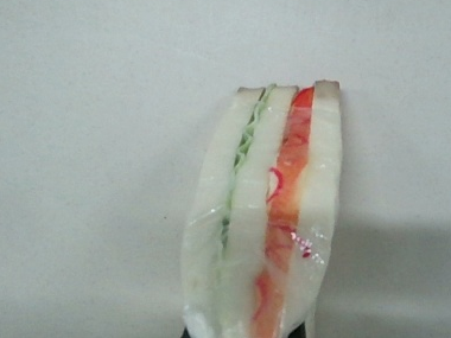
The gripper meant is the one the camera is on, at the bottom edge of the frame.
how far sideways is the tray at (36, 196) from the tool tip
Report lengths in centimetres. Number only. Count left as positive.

10.4

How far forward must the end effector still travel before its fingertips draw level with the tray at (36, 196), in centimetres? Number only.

5.8

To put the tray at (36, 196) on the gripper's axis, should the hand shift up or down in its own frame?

up

